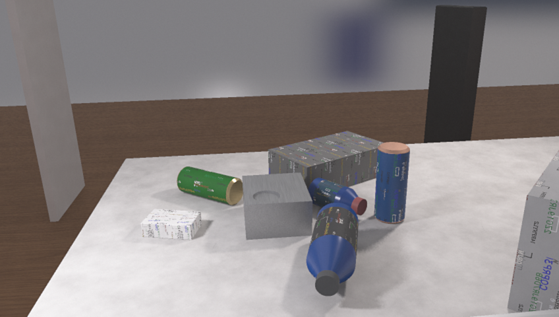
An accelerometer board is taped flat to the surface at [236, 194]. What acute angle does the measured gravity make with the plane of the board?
0°

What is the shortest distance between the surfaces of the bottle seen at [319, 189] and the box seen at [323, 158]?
15 mm

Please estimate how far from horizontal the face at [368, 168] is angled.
90°

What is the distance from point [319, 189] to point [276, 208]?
127 mm

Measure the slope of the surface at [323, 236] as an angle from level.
22°

